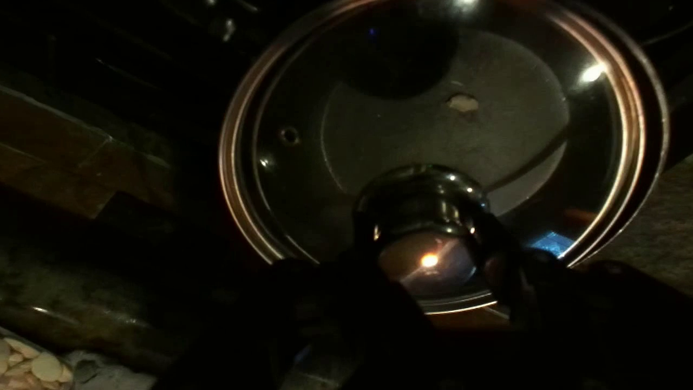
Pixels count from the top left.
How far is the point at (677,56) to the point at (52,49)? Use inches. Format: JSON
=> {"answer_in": 13.2}
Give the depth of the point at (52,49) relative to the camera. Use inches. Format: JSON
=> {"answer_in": 9.2}
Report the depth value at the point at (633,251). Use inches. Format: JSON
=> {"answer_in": 14.8}
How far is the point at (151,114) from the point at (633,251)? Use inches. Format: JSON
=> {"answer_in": 16.9}
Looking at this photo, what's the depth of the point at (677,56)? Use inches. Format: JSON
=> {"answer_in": 7.5}
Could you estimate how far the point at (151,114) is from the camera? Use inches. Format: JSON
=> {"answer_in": 10.1}
